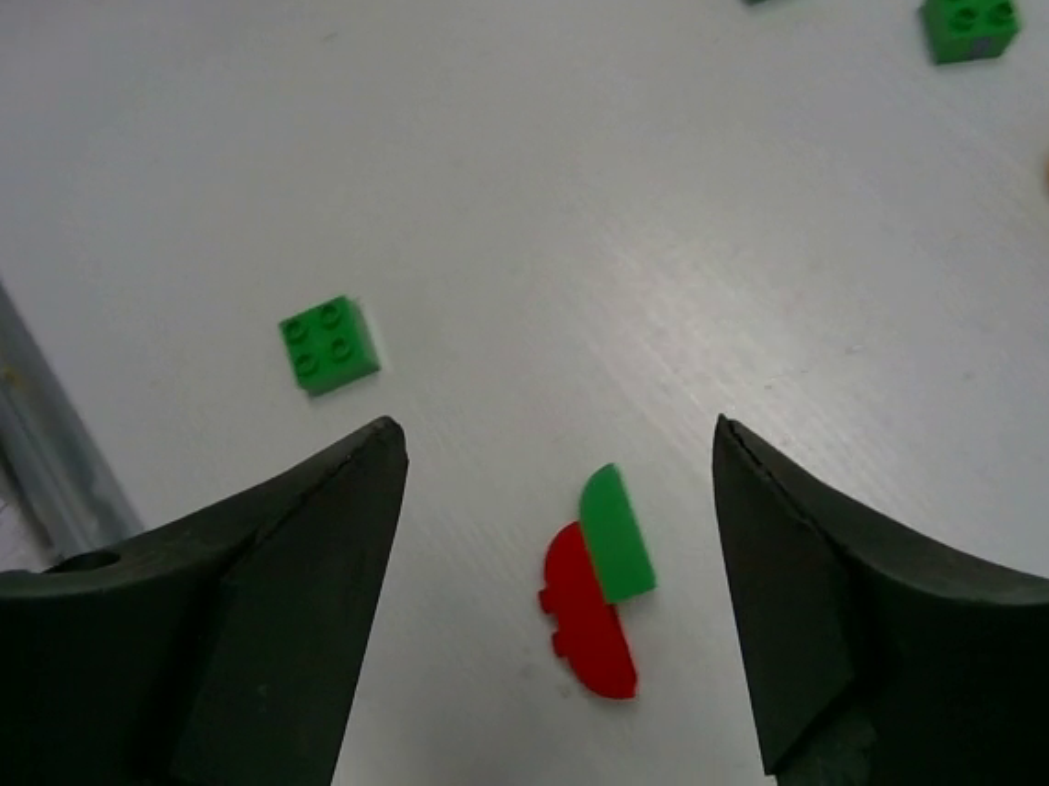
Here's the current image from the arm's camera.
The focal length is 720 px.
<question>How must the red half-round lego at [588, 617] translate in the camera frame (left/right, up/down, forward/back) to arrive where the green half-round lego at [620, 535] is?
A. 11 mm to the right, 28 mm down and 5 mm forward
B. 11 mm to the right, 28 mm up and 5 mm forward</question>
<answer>B. 11 mm to the right, 28 mm up and 5 mm forward</answer>
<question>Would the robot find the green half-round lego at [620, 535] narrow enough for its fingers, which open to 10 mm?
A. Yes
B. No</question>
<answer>B. No</answer>
